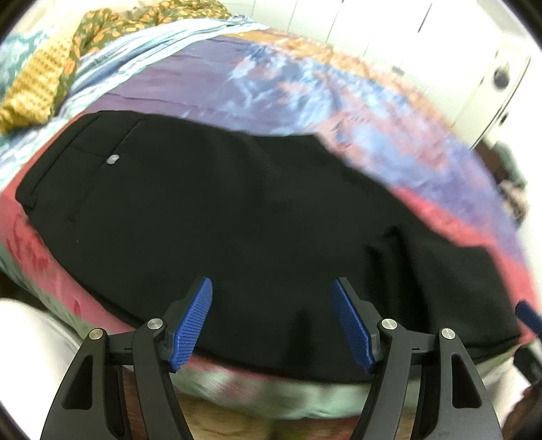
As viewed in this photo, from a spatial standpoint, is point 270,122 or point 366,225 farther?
point 270,122

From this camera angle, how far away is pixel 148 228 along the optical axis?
0.454ft

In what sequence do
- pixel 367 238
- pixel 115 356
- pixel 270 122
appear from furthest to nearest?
pixel 270 122
pixel 367 238
pixel 115 356

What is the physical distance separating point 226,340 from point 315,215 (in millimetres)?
123

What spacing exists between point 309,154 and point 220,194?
117 mm

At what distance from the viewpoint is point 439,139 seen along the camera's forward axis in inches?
20.06

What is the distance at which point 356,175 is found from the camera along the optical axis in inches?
8.95

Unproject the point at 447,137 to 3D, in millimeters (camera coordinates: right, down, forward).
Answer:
(660, -313, 571)

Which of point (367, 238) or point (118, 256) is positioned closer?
point (118, 256)

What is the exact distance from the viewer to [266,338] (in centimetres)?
12.7

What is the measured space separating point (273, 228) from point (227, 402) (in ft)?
0.451

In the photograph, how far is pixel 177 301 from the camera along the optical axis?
8.4 centimetres

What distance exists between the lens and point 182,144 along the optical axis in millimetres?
180

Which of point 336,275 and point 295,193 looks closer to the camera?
point 336,275

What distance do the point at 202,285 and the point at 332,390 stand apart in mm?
123

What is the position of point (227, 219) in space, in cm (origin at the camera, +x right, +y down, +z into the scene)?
(-3.3, 0.0, 16.4)

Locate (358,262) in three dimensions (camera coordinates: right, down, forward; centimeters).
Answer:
(7.3, 3.5, 16.8)

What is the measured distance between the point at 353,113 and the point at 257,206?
1.182ft

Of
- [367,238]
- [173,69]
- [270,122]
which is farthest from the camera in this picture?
[173,69]

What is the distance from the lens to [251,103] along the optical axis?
12.62 inches

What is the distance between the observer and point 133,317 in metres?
0.108

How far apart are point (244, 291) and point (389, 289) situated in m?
0.116

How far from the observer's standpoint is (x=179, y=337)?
6.4cm
